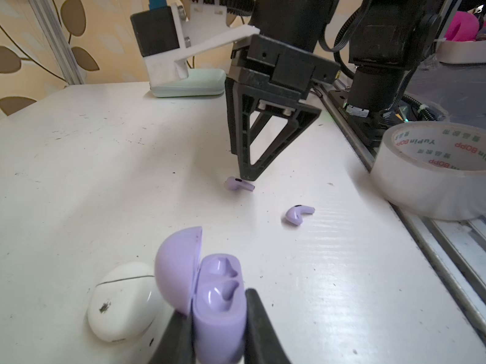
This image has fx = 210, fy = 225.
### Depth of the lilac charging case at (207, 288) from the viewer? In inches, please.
Approximately 3 in.

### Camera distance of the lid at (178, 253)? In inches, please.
3 in, roughly.

